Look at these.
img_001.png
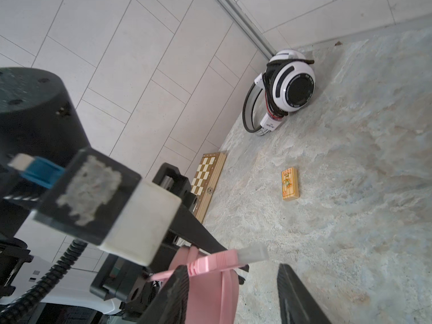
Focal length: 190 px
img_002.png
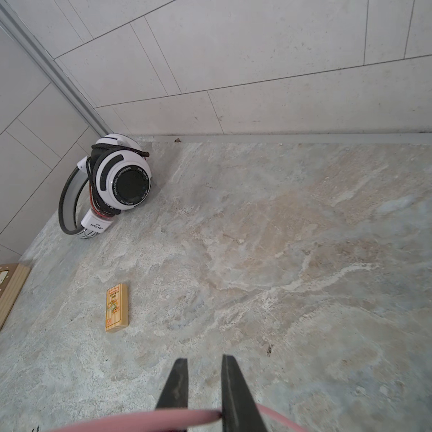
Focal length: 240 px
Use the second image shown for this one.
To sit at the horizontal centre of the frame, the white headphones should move right.
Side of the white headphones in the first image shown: right.
